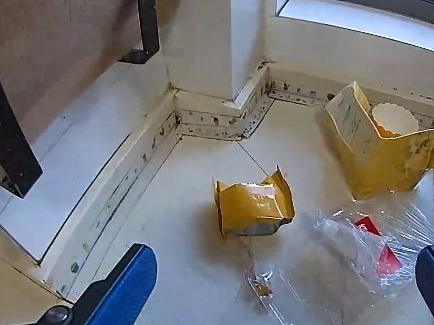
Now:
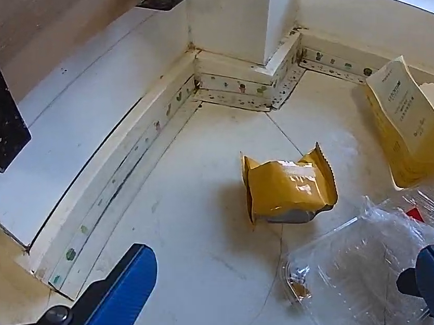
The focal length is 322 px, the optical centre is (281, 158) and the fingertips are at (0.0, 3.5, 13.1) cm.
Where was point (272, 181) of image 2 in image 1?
[238, 200]
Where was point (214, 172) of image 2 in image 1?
[193, 195]
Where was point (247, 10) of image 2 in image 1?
[214, 54]
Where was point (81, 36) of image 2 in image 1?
[75, 90]
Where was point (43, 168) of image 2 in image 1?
[50, 196]
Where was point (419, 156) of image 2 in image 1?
[369, 171]
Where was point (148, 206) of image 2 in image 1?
[139, 225]
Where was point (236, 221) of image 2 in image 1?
[211, 235]
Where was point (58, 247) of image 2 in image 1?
[64, 261]
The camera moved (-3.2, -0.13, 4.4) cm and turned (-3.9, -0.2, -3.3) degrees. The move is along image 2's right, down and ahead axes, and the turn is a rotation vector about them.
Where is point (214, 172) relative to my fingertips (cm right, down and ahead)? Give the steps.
Same point in image 1: (193, 195)
Lens distortion: too large to triangulate
Depth: about 27.6 cm
Right of the camera = (x - centre x) * depth / focal length = (214 - 281) * 27.6 / 322 = -5.7 cm
Down from the camera = (y - centre y) * depth / focal length = (172 - 158) * 27.6 / 322 = 1.2 cm
Offset = (right, down, depth) - fingertips = (-5.7, 1.2, 27.6) - (0.0, 3.5, 13.1) = (-5.7, -2.3, 14.5) cm
If I closed now, would that point be between the fingertips? no
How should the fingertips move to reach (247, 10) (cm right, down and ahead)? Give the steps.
Same point in image 1: (214, 54)
Lens distortion: large, but it has little effect on this depth
With the camera's turn undone = (214, 54) rotated by (3.9, 0.2, 3.3) degrees = (220, 26)
Shift in x = 220 - 247 = -27 px
Pixels from centre = 220 - 281 = -61 px
Depth = (focal length * move right - pixels from centre * move ahead) / shift = (322 * (-3.2) - (-61) * 4.4) / (-27) = (-1030.4 - (-268.4)) / (-27) = -762 / (-27) = 28.2 cm
Right of the camera: about -3.3 cm
Down from the camera: about -14.1 cm
Offset = (right, down, depth) - fingertips = (-3.3, -14.1, 28.2) - (0.0, 3.5, 13.1) = (-3.3, -17.6, 15.1) cm
If I closed now, would that point be between the fingertips? no
